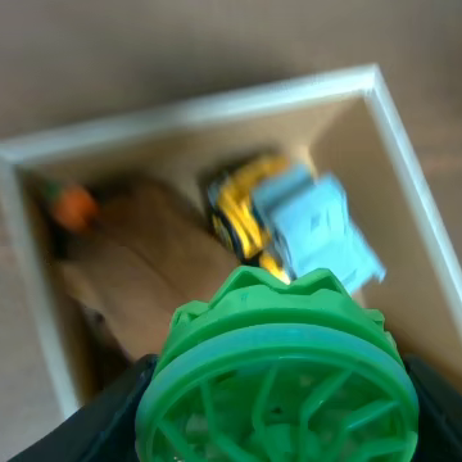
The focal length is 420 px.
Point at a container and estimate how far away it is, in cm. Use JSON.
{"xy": [322, 116], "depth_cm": 24.4}
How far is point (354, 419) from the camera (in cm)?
7.3
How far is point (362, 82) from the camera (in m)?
0.22
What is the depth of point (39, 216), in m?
0.20
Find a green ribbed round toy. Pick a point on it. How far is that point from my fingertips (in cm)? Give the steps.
Where the fingertips would meet: pixel (268, 379), depth ≈ 9.5 cm
Green ribbed round toy: pixel (279, 386), depth ≈ 7.2 cm
Forward = object depth - fingertip depth = 7.2 - 9.5 = -2.3 cm
Right of the fingertips ≈ 0.2 cm
Down from the fingertips ≈ -0.7 cm
Straight-line distance = √(forward² + right² + down²) = √((-2.3)² + 0.2² + (-0.7)²) = 2.4 cm
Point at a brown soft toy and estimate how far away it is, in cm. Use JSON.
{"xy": [148, 263], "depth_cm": 18.9}
